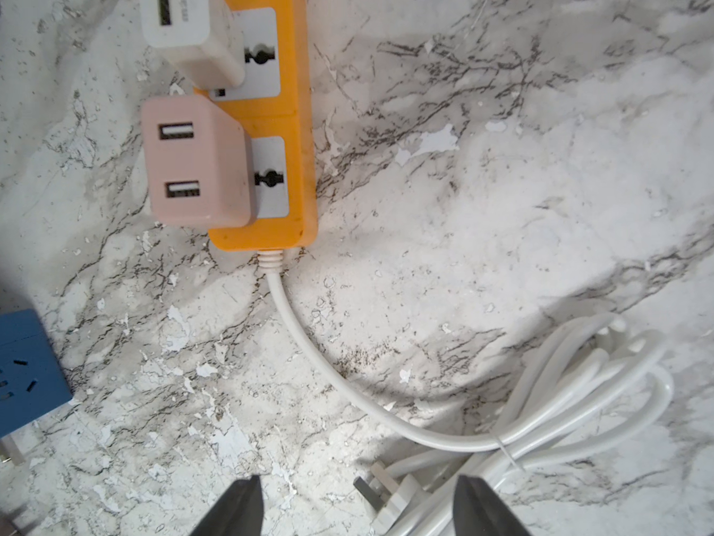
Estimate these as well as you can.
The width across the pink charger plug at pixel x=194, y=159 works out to 4.1 centimetres.
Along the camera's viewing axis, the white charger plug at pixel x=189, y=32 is 12.7 centimetres out.
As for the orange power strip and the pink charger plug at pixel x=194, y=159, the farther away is the orange power strip.
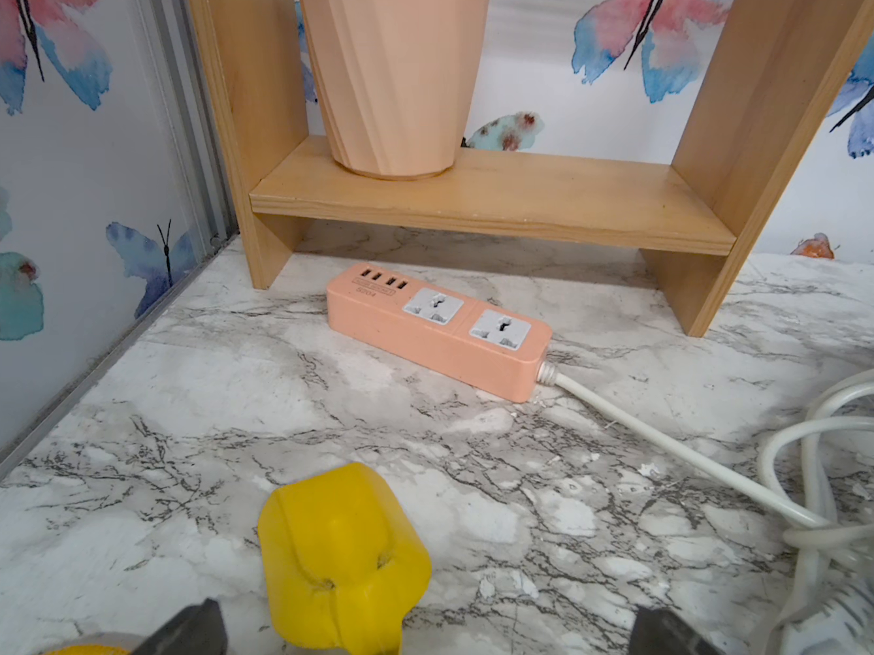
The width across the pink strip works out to 5.5 centimetres.
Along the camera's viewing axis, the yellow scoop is 17.4 centimetres out.
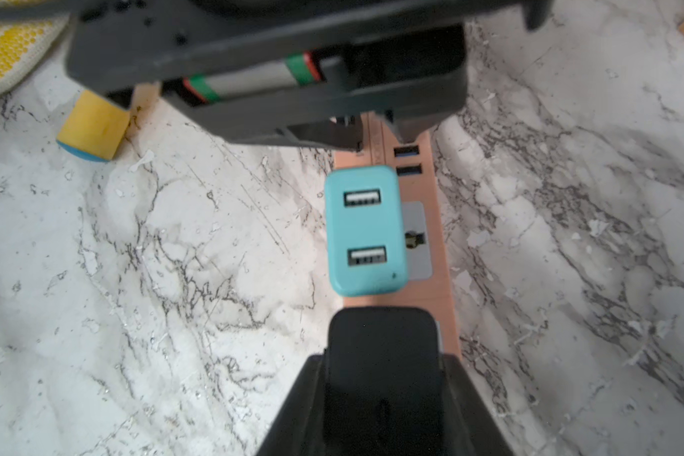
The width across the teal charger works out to 2.5 centimetres.
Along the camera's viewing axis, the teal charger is 10.8 centimetres out.
